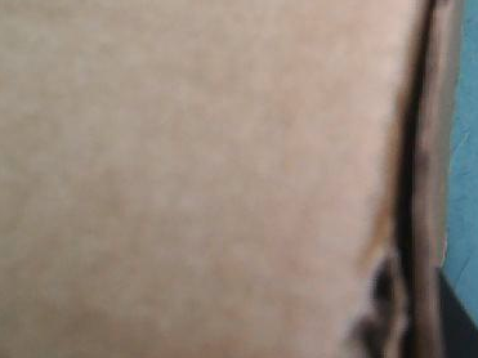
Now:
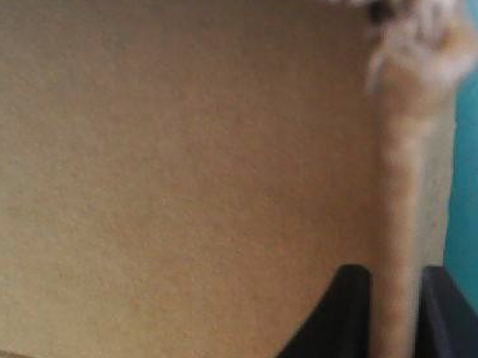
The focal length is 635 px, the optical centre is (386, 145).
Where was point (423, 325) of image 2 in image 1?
on the gripper
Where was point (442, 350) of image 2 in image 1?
on the gripper
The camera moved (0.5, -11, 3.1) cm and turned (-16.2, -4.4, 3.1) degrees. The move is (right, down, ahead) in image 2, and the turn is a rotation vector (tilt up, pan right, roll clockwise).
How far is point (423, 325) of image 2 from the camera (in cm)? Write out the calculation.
Same point in image 1: it moves with the camera, so can't triangulate
Depth by eye ≈ 10.0 cm
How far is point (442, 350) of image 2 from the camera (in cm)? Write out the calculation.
Same point in image 1: it moves with the camera, so can't triangulate
Depth by eye ≈ 8.9 cm
